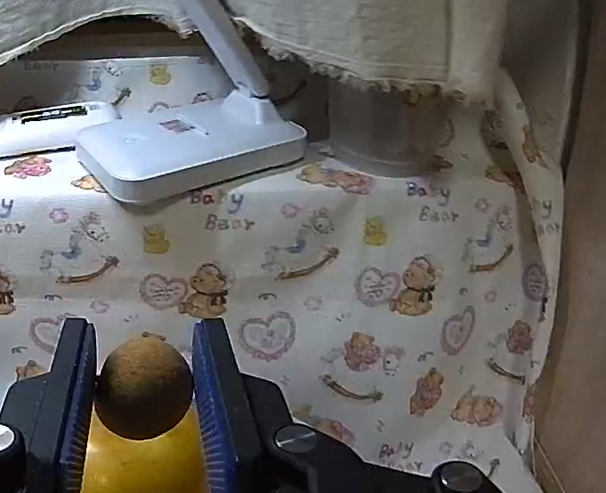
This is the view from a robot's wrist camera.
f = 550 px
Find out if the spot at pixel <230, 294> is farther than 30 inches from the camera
No

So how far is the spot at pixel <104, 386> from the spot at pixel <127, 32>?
12.6 inches

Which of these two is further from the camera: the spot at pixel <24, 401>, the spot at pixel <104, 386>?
The spot at pixel <104, 386>

